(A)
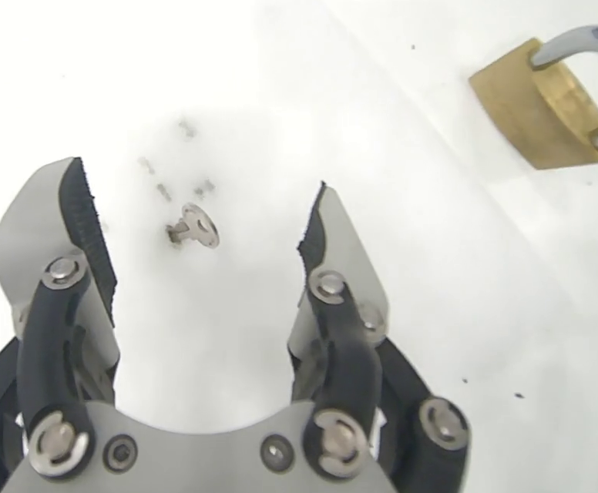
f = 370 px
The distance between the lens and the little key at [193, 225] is 15.1 centimeters.
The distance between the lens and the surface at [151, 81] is 14.8 centimeters.
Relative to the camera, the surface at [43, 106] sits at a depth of 14.7 centimeters.
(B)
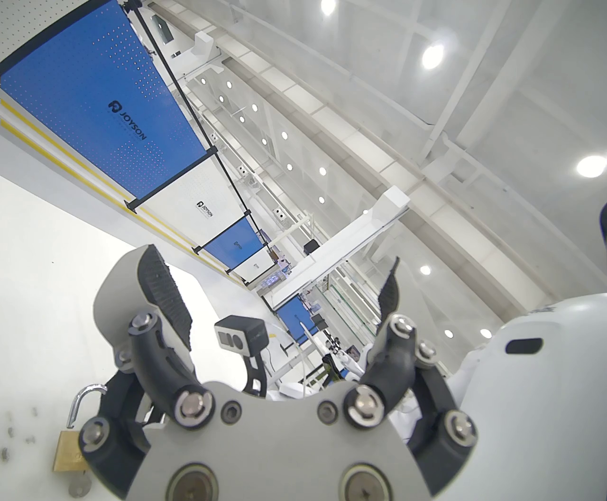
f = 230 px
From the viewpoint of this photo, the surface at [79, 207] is 153.6 centimeters away.
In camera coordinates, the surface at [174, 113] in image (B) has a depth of 199.6 centimeters.
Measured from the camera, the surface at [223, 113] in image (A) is 15.2 centimeters away.
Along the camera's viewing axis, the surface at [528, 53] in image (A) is 12.8 centimeters out.
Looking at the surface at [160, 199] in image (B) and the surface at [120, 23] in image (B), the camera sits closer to the surface at [120, 23] in image (B).
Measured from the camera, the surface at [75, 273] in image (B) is 35.7 centimeters away.
